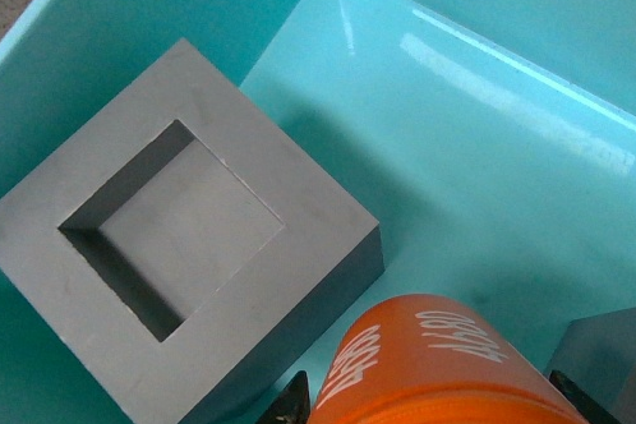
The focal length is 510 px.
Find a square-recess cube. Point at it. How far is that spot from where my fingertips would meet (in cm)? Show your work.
Where the fingertips would meet: at (414, 387), depth ≈ 10.0 cm
Square-recess cube: at (184, 247), depth ≈ 16.3 cm
Ahead = object depth − fingertip depth = 16.3 − 10.0 = 6.3 cm
Right of the fingertips ≈ -6.9 cm
Down from the fingertips ≈ -3.1 cm
Straight-line distance = √(ahead² + right² + down²) = √(6.3² + (-6.9)² + (-3.1)²) = 9.8 cm
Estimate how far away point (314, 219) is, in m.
0.148
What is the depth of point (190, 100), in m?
0.159
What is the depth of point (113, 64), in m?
0.174
